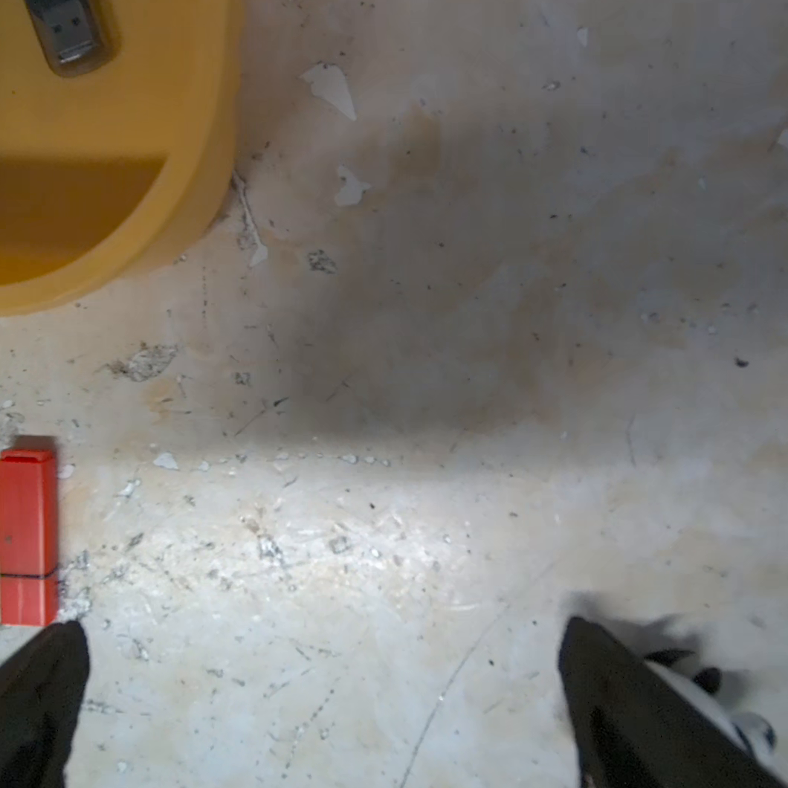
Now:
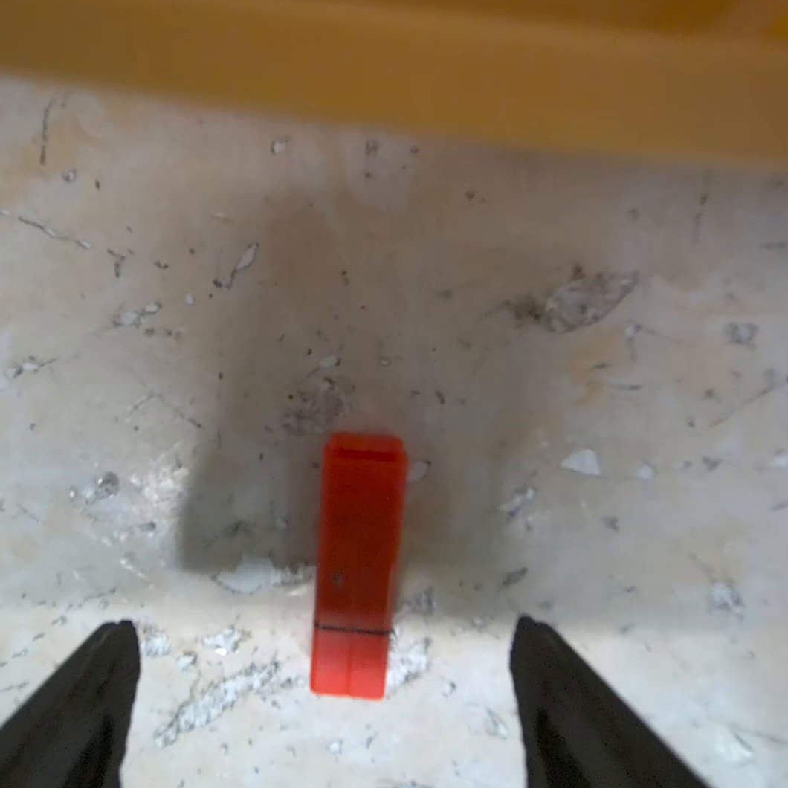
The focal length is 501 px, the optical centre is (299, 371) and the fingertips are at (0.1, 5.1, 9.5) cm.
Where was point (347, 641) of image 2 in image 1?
[20, 585]
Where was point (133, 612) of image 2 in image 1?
out of view
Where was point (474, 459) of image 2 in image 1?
[100, 462]
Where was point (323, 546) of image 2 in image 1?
out of view
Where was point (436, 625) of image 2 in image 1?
[91, 577]
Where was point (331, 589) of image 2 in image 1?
[6, 548]
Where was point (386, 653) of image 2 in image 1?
[56, 596]
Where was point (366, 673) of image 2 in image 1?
[34, 608]
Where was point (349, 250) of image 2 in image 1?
[14, 337]
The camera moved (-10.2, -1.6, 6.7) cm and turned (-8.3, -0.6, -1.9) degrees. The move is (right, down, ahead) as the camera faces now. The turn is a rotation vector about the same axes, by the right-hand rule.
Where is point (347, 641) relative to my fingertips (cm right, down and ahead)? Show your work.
Match in image 1: (20, 585)
Lens distortion: small
Without the rotation = (20, 585) rotated by (8.3, 0.6, 1.9) degrees = (34, 494)
Parallax in x = 34 − 347 = -313 px
Pixels from centre = 34 − 299 = -265 px
Depth = (focal length × move right − pixels from centre × move ahead) ÷ parallax = (501 × (-10.2) − (-265) × 6.7) ÷ (-313) = (-5110.2 − (-1775.5)) ÷ (-313) = -3334.7 ÷ (-313) = 10.7 cm
Right of the camera ≈ 1.0 cm
Down from the camera ≈ 5.3 cm
From the fingertips = (right, down, depth) − fingertips = (1.0, 5.3, 10.7) − (0.1, 5.1, 9.5) = (0.9, 0.2, 1.2) cm
Between the fingers? maybe
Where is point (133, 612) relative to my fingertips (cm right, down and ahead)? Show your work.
Match in image 1: out of view, so can't triangulate
Depth ≈ 11.6 cm
Right of the camera ≈ -3.9 cm
Down from the camera ≈ 5.2 cm
From the fingertips = (right, down, depth) − fingertips = (-3.9, 5.2, 11.6) − (0.1, 5.1, 9.5) = (-4.0, 0.1, 2.1) cm
Between the fingers? no
